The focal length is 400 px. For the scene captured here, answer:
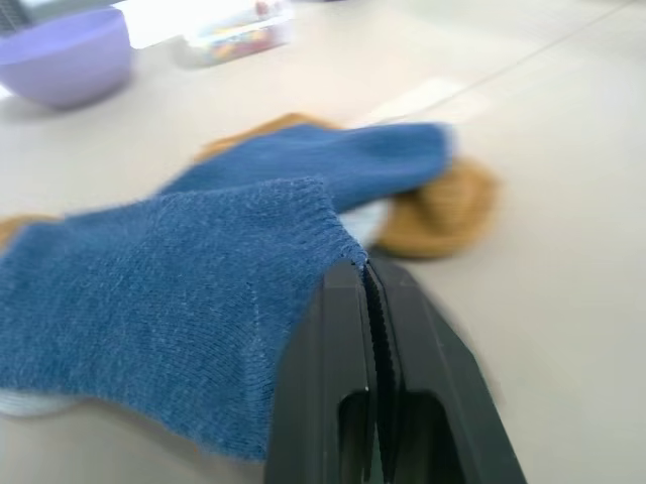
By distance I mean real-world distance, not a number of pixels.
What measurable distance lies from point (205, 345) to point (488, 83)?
23.8cm

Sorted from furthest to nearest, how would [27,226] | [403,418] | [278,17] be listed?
1. [278,17]
2. [27,226]
3. [403,418]

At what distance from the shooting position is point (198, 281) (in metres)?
0.124

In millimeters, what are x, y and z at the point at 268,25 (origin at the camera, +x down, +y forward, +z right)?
(-203, 368, -50)

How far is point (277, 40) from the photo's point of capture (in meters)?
0.373

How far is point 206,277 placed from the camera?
0.124 meters

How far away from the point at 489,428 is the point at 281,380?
31 mm

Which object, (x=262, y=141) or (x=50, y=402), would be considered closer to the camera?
(x=50, y=402)

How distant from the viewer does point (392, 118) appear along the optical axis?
0.240 m

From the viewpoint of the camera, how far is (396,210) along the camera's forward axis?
0.538 feet

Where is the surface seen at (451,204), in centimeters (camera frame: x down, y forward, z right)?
(-1.6, 16.2, 5.3)

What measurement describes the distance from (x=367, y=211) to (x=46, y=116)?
349 millimetres

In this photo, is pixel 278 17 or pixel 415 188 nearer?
pixel 415 188

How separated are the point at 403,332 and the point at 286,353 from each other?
0.79 inches

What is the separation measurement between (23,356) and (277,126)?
0.558 feet

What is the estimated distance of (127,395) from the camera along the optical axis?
11.4 cm

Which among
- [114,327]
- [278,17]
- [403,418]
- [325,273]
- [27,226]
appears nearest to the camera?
[403,418]

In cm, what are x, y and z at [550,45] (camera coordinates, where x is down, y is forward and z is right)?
(-13.7, 27.3, 15.9)

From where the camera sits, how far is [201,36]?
0.383 metres

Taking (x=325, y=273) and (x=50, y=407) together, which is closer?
(x=325, y=273)

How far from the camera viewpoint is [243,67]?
0.355 meters

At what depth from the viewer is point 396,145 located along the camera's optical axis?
178 millimetres

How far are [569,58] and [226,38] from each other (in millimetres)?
284
